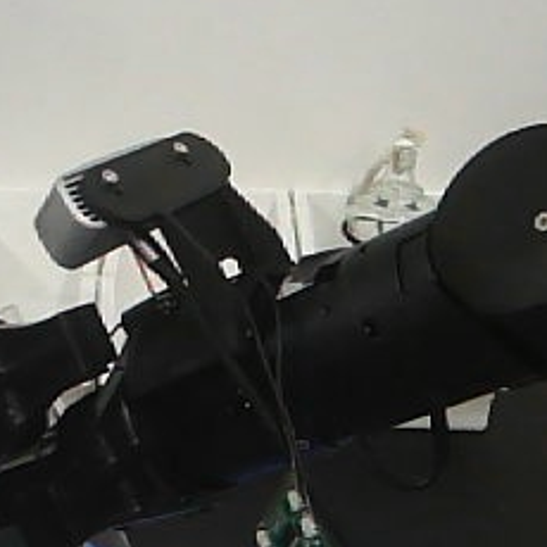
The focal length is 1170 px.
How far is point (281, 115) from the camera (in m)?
1.026
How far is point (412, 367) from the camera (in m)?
0.334
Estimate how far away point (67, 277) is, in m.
1.082
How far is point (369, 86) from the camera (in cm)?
100.9
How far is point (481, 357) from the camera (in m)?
0.327
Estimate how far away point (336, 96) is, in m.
1.013
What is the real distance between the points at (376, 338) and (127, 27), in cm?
69.7
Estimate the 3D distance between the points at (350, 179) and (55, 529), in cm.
73.8
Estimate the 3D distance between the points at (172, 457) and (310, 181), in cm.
68.1
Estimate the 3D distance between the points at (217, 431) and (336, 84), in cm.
67.5
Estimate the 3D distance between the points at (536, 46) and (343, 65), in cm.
16.3
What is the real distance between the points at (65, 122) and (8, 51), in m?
0.080
